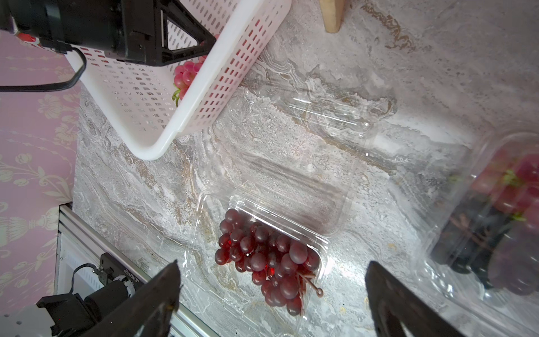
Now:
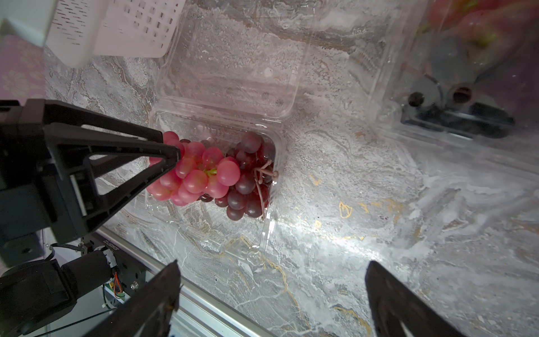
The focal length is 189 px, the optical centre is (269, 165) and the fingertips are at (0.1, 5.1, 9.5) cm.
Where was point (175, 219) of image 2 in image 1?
[201, 269]
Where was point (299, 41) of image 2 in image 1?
[344, 151]
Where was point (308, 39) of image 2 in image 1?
[353, 151]
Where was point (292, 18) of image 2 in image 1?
[340, 129]
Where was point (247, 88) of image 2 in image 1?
[288, 175]
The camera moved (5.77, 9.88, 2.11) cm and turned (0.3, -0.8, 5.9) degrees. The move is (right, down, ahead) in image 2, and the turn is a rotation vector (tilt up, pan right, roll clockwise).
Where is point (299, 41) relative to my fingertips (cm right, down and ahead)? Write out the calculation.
Same point in image 1: (344, 151)
Lens distortion: small, but non-square pixels can throw off triangulation
Depth ~ 20.1 cm
Right of the camera ~ 3.2 cm
Down from the camera ~ -12.2 cm
From the fingertips = (right, down, depth) - fingertips = (3.2, -12.2, 20.1) - (0.1, 5.1, 9.5) = (3.1, -17.3, 10.6) cm
Between the fingers? no
